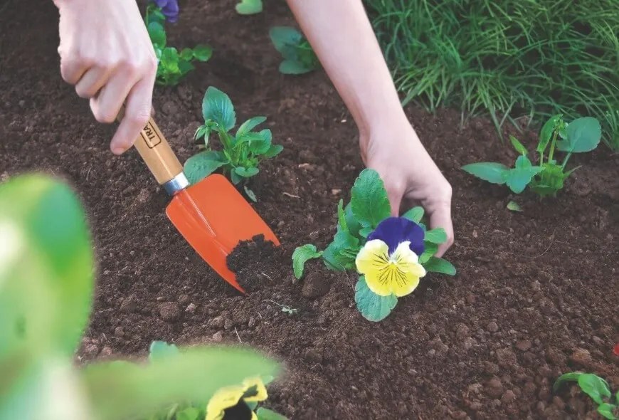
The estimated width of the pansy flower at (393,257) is 5.7 cm.
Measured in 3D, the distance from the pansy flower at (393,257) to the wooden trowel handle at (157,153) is 25.1 cm.
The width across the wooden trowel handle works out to 2.7 cm.
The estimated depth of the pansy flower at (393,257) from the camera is 82.3 cm.
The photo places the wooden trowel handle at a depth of 91.3 cm.
